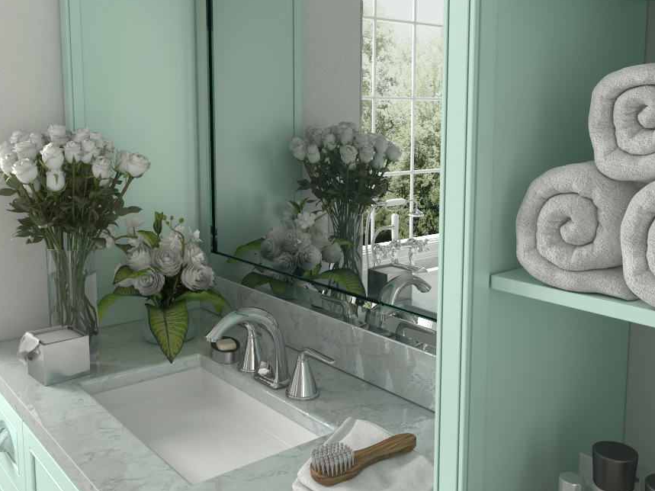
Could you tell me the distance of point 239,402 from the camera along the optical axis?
179cm

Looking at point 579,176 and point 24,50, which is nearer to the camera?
point 579,176

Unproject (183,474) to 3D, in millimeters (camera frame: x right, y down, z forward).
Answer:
(-314, 497, 1501)

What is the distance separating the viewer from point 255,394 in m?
1.72

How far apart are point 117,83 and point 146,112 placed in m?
0.13

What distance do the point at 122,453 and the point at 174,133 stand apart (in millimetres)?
1149

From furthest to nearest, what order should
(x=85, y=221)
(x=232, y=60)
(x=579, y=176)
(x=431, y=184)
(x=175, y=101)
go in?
(x=175, y=101)
(x=232, y=60)
(x=85, y=221)
(x=431, y=184)
(x=579, y=176)

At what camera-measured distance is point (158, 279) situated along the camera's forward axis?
6.31 feet

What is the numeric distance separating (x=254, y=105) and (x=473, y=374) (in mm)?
1292

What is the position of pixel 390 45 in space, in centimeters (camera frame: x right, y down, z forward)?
(15, -46, 153)

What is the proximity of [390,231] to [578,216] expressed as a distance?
823 mm

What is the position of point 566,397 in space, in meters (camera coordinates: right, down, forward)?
(0.37, 0.24, 1.09)

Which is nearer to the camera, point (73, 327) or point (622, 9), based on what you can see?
point (622, 9)

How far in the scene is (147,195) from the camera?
2173 mm

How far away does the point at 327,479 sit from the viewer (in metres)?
1.20

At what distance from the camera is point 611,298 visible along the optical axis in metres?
0.80

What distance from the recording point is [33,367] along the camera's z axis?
5.68 ft

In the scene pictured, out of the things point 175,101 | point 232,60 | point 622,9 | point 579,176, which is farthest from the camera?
point 175,101

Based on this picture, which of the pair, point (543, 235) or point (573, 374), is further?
point (573, 374)

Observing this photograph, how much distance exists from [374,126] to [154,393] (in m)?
0.93

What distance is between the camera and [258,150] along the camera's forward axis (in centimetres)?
200

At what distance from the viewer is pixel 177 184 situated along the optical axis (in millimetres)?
2236

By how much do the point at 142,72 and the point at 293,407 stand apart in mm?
1165
